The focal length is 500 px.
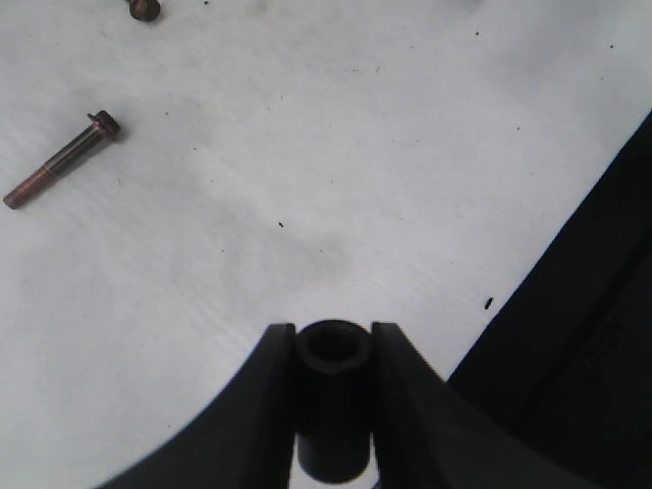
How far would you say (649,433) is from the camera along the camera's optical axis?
306 millimetres

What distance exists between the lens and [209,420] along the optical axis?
7.7cm

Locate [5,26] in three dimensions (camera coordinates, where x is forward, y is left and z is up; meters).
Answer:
(0.309, 0.196, 0.120)

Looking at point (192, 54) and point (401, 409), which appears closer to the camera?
point (401, 409)

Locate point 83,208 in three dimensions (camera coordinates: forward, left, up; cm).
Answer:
(29.1, 14.0, 0.8)

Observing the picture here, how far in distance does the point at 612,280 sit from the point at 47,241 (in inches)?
13.52

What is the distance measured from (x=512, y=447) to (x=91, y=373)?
260 mm

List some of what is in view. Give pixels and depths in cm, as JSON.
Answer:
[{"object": "short black cylindrical sleeve", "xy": [334, 396], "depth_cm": 10.1}]

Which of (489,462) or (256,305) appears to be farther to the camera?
(256,305)

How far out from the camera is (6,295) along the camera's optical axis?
27.5 centimetres

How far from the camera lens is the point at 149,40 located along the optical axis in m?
0.323

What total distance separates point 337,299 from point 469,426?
230 mm

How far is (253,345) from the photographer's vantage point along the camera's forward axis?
0.291m

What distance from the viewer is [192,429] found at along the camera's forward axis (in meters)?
0.075

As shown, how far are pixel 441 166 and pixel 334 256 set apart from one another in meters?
0.096

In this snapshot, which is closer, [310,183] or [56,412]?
[56,412]

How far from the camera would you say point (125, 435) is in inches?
10.62

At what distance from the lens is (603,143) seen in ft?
1.182
